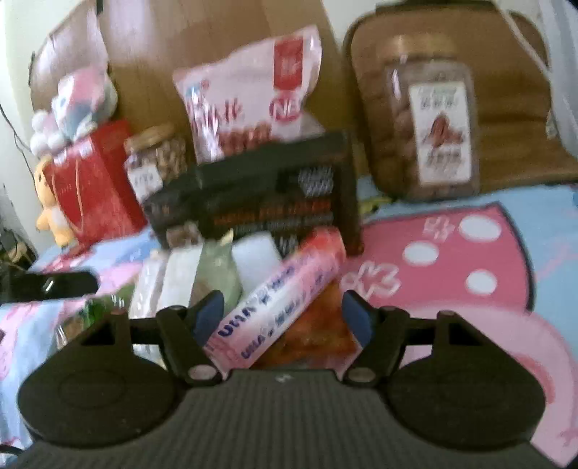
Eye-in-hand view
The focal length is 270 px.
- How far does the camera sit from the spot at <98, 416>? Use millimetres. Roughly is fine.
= 34
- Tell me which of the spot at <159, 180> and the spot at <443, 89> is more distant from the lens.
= spot at <159, 180>
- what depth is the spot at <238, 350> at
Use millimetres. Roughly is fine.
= 119
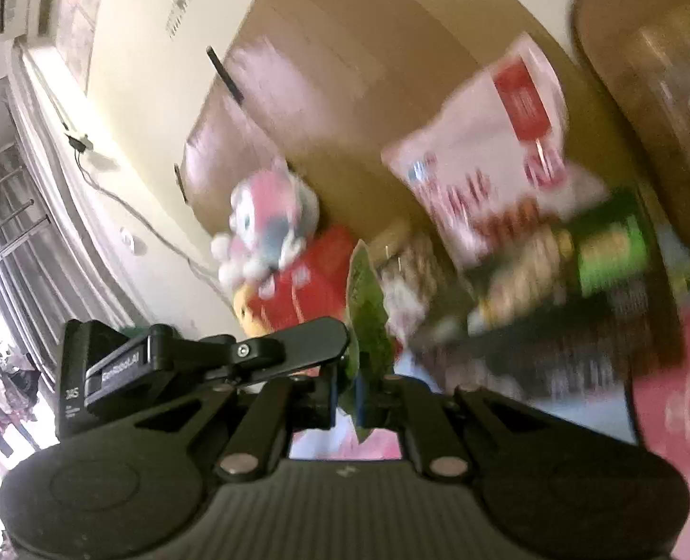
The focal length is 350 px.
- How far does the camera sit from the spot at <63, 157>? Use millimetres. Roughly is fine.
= 822
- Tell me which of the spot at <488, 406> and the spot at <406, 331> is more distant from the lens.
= spot at <406, 331>
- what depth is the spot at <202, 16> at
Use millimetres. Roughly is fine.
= 453
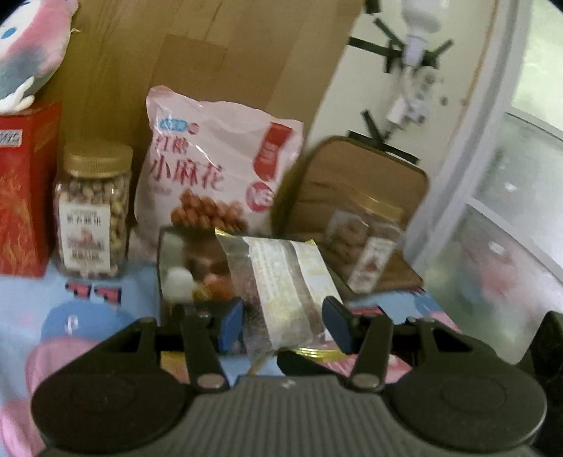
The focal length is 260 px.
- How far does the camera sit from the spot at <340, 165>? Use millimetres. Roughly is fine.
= 451
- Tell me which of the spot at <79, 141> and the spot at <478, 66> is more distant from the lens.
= spot at <478, 66>
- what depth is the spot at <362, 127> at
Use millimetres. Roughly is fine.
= 441
